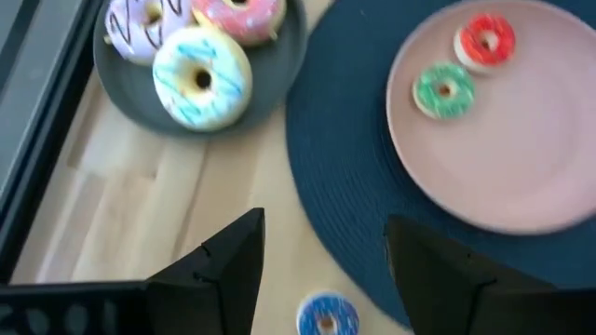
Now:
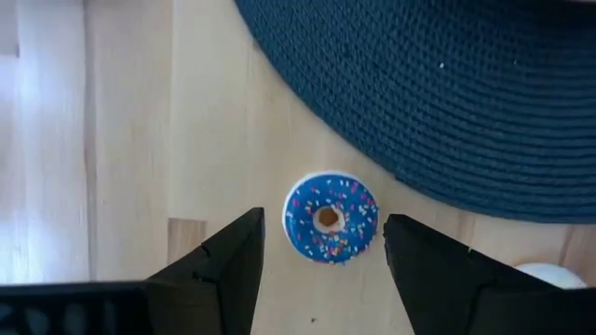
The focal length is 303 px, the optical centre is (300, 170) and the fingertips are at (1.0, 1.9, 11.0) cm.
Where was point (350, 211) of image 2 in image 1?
[342, 323]
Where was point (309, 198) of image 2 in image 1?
[318, 309]
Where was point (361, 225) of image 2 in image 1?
[347, 333]
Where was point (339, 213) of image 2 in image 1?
[335, 322]
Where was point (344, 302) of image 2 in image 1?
out of view
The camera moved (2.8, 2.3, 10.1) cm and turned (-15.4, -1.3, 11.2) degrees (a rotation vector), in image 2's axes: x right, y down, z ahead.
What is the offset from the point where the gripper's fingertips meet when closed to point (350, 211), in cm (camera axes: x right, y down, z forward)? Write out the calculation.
In image 1: (342, 323)
Lens distortion: small
Corrected for the turn = (342, 323) rotated by (15.4, 1.3, -11.2) degrees = (364, 221)
Parallax in x = 364 − 350 = 14 px
Pixels from centre = 364 − 300 = 64 px
Depth = (focal length × move right − pixels from centre × move ahead) ÷ parallax = (303 × 2.8 − 64 × 10.1) ÷ 14 = (848.4 − 646.4) ÷ 14 = 202 ÷ 14 = 14.4 cm
Right of the camera = (x − centre x) × depth ÷ focal length = (350 − 300) × 14.4 ÷ 303 = 2.4 cm
Down from the camera = (y − centre y) × depth ÷ focal length = (211 − 170) × 14.4 ÷ 303 = 1.9 cm
From the fingertips = (right, down, depth) − fingertips = (2.4, 1.9, 14.4) − (1.0, 1.9, 11.0) = (1.4, 0.0, 3.4) cm
If I closed now, would that point be between the fingertips? no
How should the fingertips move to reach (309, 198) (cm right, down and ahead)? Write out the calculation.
In image 1: (318, 309)
Lens distortion: small
Corrected for the turn = (318, 309) rotated by (15.4, 1.3, -11.2) degrees = (340, 214)
Parallax in x = 340 − 309 = 31 px
Pixels from centre = 340 − 300 = 40 px
Depth = (focal length × move right − pixels from centre × move ahead) ÷ parallax = (303 × 2.8 − 40 × 10.1) ÷ 31 = (848.4 − 404) ÷ 31 = 444.4 ÷ 31 = 14.3 cm
Right of the camera = (x − centre x) × depth ÷ focal length = (309 − 300) × 14.3 ÷ 303 = 0.4 cm
Down from the camera = (y − centre y) × depth ÷ focal length = (198 − 170) × 14.3 ÷ 303 = 1.3 cm
From the fingertips = (right, down, depth) − fingertips = (0.4, 1.3, 14.3) − (1.0, 1.9, 11.0) = (-0.6, -0.6, 3.3) cm
If I closed now, would that point be between the fingertips? no
